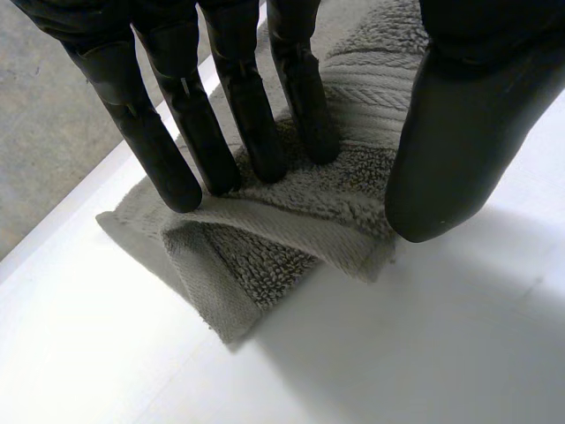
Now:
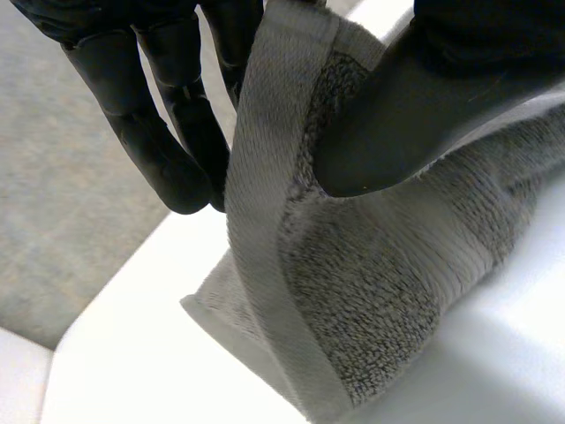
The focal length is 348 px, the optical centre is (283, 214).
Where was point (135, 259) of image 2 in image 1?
[73, 194]
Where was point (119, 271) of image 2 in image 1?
[56, 207]
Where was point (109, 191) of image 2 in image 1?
[44, 119]
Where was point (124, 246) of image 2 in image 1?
[62, 181]
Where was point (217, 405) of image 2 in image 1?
[117, 311]
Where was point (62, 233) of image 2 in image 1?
out of view
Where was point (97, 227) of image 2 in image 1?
[30, 157]
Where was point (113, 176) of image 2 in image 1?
[48, 102]
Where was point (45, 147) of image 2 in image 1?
out of view
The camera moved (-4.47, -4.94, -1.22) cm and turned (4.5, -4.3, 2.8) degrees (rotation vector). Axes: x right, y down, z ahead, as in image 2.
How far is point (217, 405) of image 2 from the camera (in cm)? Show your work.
In image 1: (117, 311)
Lens distortion: small
Without the rotation = (117, 311) rotated by (-4.5, 4.3, -2.8) degrees = (150, 345)
Parallax in x = 150 - 217 = -67 px
Pixels from centre = 150 - 283 = -133 px
Depth = (focal length × move right - pixels from centre × move ahead) / parallax = (348 × (-4.47) - (-133) × (-1.22)) / (-67) = (-1555.56 - 162.26) / (-67) = -1717.82 / (-67) = 25.6 cm
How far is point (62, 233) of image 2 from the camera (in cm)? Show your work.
In image 1: out of view, so can't triangulate
Depth by eye ≈ 56.6 cm
